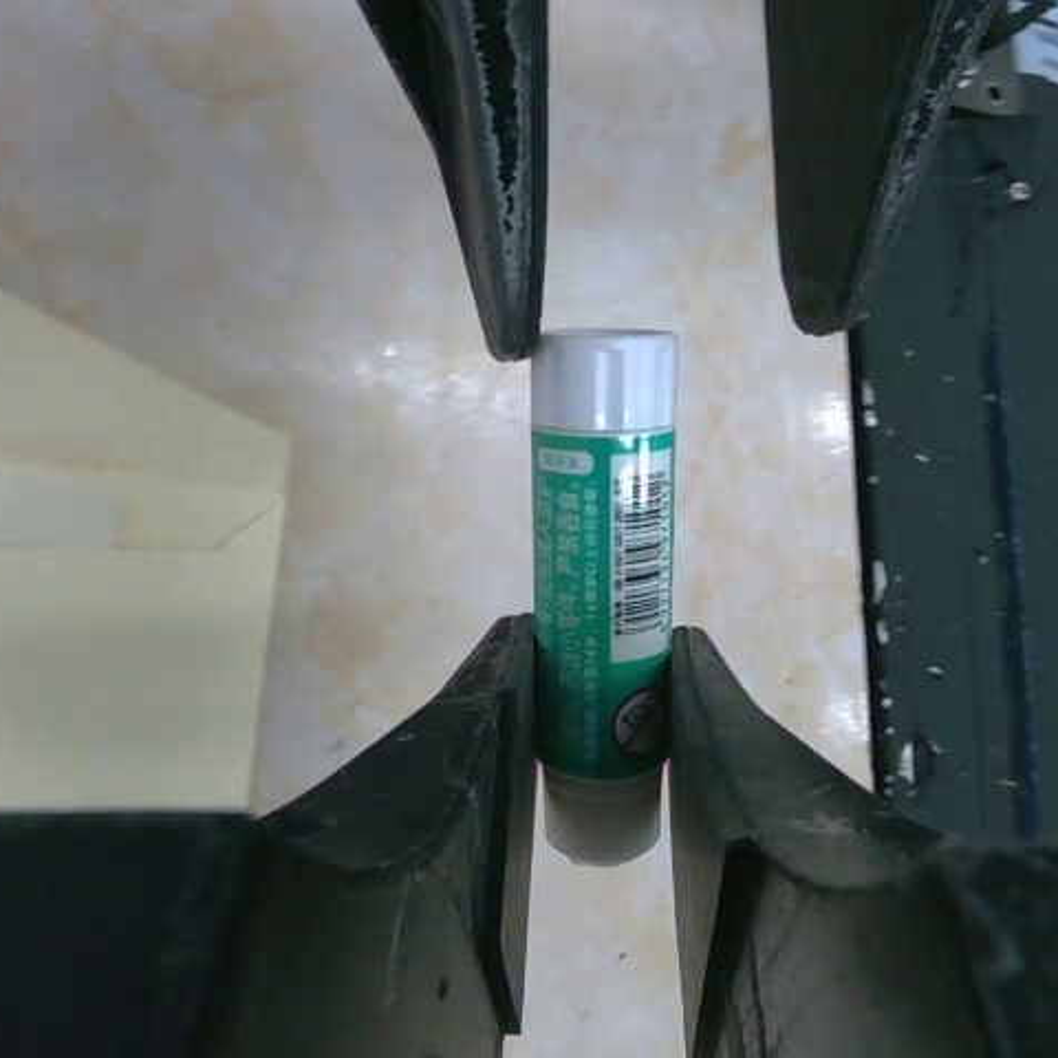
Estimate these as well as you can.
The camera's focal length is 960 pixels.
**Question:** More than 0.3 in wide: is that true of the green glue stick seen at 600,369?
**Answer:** Yes.

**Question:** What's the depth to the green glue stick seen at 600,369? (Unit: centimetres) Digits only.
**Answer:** 12.0

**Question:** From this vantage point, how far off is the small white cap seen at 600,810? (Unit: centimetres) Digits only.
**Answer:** 13.0

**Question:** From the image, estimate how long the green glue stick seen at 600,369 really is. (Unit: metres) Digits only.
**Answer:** 0.072

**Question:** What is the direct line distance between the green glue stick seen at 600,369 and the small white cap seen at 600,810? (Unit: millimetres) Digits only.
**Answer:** 59

